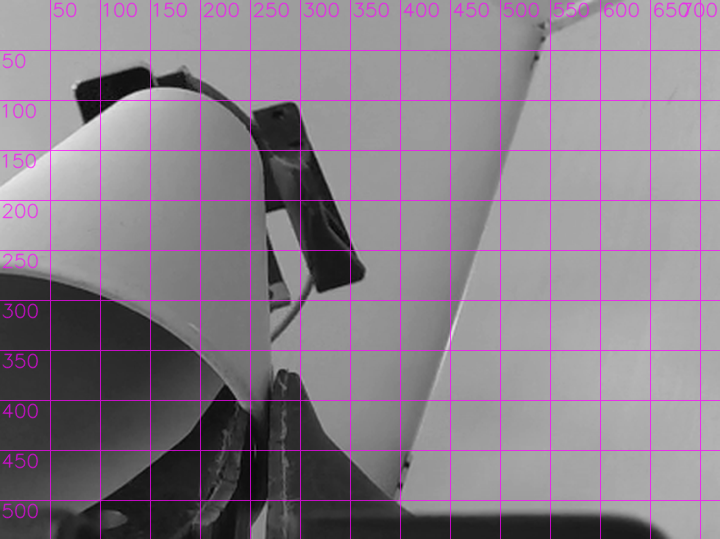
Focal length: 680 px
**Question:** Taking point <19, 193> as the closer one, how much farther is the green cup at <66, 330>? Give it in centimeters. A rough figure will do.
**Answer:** Approximately 5 cm

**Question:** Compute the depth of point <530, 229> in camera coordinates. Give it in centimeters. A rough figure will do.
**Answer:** Approximately 85 cm

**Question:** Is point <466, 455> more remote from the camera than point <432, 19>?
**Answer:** No

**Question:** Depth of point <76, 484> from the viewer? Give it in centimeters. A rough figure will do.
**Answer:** Approximately 15 cm

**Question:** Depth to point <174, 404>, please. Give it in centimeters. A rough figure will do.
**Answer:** Approximately 17 cm

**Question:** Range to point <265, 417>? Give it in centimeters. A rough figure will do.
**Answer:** Approximately 12 cm

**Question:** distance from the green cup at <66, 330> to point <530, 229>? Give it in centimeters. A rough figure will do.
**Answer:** Approximately 73 cm

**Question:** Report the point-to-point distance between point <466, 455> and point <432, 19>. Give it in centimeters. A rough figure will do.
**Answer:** Approximately 56 cm

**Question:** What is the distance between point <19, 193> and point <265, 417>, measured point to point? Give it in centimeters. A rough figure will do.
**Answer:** Approximately 6 cm

